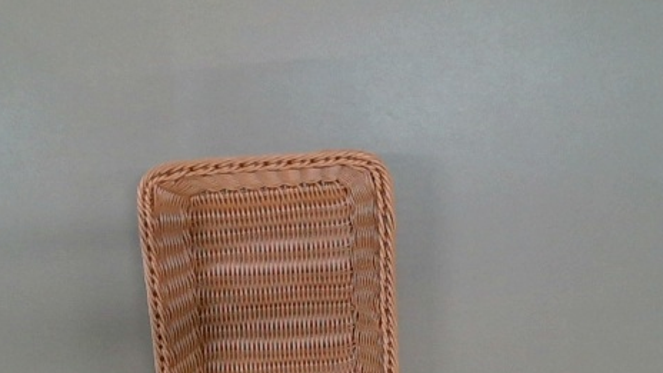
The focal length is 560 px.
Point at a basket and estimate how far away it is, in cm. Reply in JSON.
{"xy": [267, 250], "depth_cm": 59.1}
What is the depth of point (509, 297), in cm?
60.1
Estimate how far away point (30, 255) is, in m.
0.599
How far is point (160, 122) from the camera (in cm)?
57.5
